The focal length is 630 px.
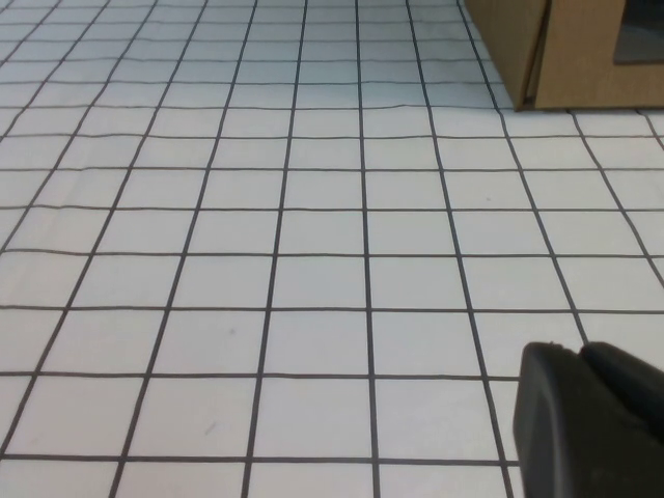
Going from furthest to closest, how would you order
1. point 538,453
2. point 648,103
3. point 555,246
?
point 648,103, point 555,246, point 538,453

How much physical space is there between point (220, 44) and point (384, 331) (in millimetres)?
347

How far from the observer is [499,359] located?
0.274m

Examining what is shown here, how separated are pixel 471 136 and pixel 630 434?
0.348 meters

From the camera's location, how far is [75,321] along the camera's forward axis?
29.5cm

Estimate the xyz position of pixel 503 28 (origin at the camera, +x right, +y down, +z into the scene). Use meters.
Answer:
(0.124, -0.166, 0.465)

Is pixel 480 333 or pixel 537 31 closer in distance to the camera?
pixel 480 333

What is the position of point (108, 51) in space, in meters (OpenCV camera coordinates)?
(-0.186, -0.168, 0.524)

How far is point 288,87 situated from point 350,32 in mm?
112

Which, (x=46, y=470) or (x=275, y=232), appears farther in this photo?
(x=275, y=232)

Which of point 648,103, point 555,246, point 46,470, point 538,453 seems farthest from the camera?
point 648,103

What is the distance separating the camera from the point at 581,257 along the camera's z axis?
1.060 ft

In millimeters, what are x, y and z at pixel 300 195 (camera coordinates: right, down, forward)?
(-20, -35, 368)

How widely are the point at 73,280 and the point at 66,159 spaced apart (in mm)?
118

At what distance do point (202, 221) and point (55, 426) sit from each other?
0.447ft

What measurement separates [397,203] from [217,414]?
0.164m

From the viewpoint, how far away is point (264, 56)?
1.684 ft

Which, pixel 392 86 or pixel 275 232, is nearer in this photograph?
pixel 275 232

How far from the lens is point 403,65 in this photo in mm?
498

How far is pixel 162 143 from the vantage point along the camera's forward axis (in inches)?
16.27

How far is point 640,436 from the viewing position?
0.281 ft

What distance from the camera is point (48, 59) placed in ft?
1.685

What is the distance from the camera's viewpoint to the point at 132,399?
0.261m
